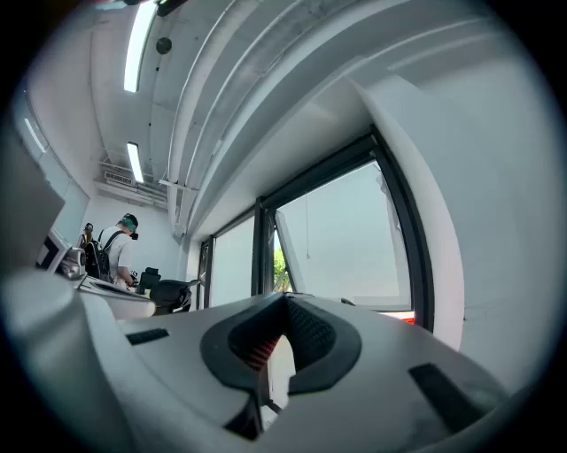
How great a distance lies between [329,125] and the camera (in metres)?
0.506

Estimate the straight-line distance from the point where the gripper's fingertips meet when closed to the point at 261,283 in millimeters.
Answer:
843

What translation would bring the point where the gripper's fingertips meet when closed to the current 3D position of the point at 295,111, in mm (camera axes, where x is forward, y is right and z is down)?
(359, 55, -529)

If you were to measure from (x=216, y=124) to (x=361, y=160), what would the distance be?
0.833 m

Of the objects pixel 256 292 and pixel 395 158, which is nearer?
pixel 395 158

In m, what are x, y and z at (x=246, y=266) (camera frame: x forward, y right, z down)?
(1.306, -0.381, 0.440)

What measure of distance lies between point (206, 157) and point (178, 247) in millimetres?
3764

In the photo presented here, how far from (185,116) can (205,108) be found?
3.379ft

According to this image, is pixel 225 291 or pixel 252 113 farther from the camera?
pixel 225 291

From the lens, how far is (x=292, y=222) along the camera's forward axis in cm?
100.6

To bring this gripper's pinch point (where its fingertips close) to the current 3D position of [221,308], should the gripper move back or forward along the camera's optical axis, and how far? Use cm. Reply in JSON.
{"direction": "back", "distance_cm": 3.4}

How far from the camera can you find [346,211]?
715mm

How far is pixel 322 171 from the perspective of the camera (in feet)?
2.181

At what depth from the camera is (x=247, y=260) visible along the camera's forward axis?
1.310m

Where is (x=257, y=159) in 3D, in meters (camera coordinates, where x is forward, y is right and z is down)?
(0.714, -0.152, -0.366)

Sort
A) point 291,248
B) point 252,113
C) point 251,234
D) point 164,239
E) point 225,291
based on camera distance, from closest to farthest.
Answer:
1. point 252,113
2. point 291,248
3. point 251,234
4. point 225,291
5. point 164,239

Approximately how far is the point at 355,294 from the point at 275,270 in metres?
0.582

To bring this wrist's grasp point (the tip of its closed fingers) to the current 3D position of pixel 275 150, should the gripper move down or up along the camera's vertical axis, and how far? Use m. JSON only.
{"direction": "up", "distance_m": 0.440}

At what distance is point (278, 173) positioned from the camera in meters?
0.840

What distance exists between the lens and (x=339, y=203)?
0.743 meters

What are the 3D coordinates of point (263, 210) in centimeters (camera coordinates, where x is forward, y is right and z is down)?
(104.5, -16.2, -10.8)

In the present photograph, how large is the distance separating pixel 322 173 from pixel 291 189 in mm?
227

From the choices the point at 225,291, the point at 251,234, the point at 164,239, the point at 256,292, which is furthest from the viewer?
the point at 164,239

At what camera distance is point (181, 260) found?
120.25 inches

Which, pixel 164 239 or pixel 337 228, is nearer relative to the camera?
pixel 337 228

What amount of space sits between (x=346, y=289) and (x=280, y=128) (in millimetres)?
933

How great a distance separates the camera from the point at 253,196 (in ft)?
3.615
